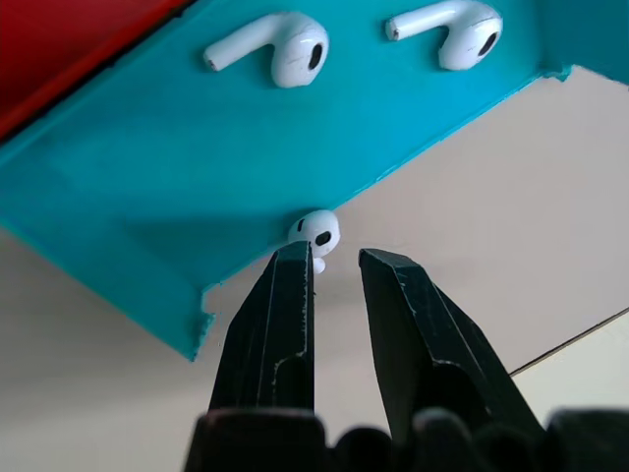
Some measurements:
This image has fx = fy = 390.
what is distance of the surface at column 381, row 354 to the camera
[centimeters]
It's about 8.4 centimeters away.
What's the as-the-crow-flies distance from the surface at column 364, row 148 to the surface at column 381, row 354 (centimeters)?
Roughly 6.4 centimeters in a straight line.
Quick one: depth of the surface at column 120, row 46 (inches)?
2.6 inches.
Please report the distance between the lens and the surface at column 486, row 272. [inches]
6.7 inches, roughly.
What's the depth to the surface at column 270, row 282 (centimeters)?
Roughly 7.9 centimeters from the viewpoint.
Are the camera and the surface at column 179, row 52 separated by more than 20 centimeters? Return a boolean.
False
